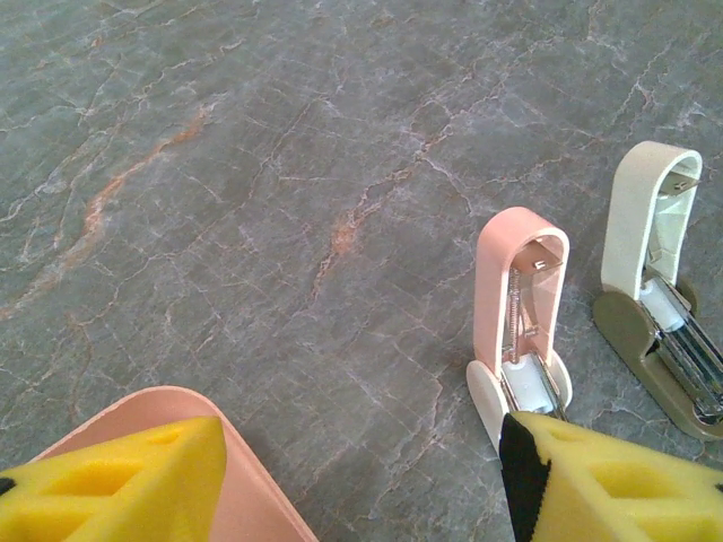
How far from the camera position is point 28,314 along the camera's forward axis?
17.8 centimetres

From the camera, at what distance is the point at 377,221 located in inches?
8.05

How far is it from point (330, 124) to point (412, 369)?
0.132 metres

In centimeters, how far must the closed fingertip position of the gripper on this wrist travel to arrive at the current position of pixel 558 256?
7.7

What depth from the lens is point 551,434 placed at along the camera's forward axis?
7.9cm

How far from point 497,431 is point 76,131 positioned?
9.34 inches

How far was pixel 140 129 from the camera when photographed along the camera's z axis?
22.3 cm

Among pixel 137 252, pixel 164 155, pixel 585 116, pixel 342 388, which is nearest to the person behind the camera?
pixel 342 388

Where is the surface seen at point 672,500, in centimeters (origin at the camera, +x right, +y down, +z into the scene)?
(4.2, 3.1, 5.9)

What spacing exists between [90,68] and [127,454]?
9.57 inches

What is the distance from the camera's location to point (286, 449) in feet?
0.525

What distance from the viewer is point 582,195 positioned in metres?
0.216

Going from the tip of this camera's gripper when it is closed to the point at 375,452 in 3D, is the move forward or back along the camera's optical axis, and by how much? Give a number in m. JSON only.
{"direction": "forward", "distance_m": 0.068}

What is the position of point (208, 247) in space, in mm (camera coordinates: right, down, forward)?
(-65, -11, 195)

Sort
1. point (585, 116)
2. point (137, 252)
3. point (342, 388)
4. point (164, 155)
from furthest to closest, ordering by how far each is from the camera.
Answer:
point (585, 116), point (164, 155), point (137, 252), point (342, 388)

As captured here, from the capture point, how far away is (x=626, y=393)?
0.174 metres

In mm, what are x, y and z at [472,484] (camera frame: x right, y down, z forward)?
(42, 76, 158)

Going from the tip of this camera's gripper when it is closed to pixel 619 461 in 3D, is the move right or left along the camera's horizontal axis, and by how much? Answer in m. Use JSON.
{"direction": "right", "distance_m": 0.040}

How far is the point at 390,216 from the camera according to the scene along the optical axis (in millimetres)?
206

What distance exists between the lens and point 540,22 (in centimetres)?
27.4

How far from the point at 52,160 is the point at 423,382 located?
201 millimetres

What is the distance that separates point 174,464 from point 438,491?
112 mm

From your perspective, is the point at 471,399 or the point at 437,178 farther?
the point at 437,178

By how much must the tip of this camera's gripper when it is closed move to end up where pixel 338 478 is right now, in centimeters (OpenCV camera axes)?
(-0.7, 3.8, 6.3)

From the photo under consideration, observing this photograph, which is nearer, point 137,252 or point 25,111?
point 137,252

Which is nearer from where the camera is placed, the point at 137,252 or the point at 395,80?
the point at 137,252

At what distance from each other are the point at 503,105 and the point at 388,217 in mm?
99
